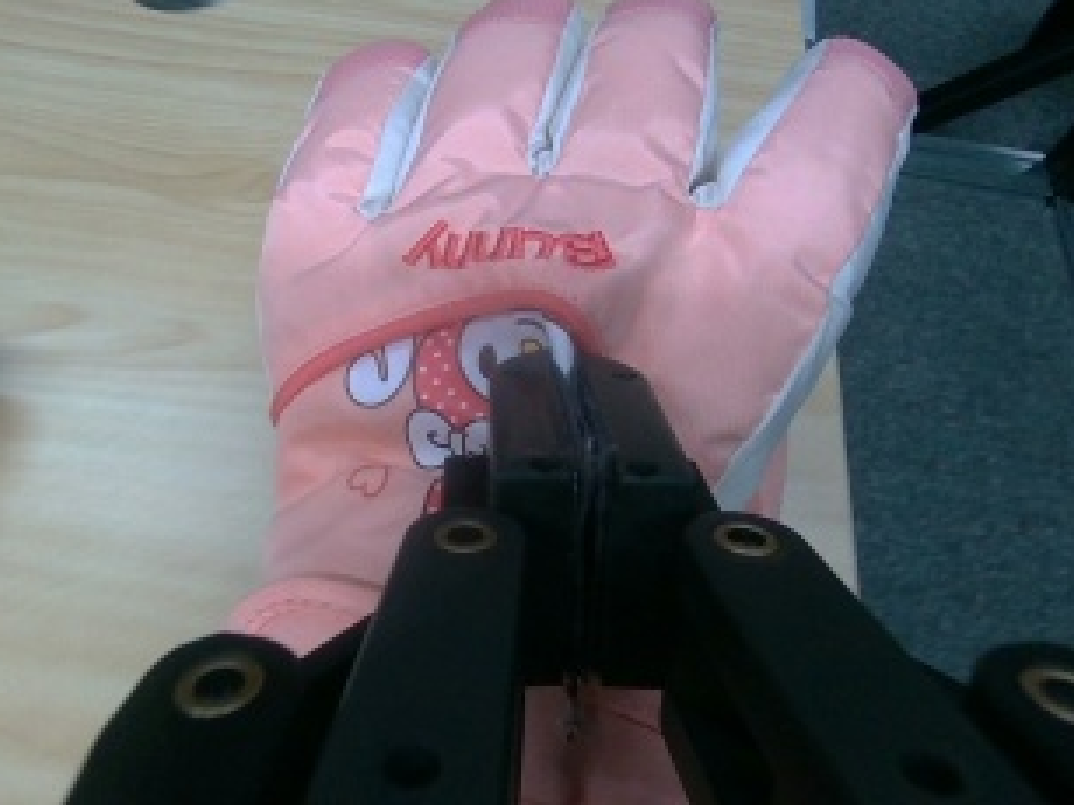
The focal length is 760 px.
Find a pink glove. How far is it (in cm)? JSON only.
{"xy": [519, 211], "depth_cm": 12.2}
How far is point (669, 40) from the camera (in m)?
0.159
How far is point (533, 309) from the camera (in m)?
0.113
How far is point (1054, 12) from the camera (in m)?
1.025
